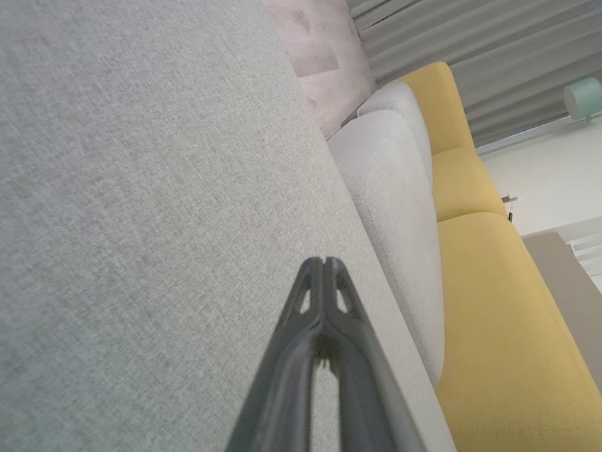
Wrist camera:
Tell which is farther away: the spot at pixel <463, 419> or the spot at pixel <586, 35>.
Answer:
the spot at pixel <586, 35>
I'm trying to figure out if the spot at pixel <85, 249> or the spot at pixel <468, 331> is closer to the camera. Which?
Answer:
the spot at pixel <85, 249>
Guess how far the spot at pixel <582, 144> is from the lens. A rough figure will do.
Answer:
approximately 8 feet
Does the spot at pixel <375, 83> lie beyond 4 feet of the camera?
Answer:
yes
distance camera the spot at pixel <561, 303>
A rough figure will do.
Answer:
approximately 4 feet
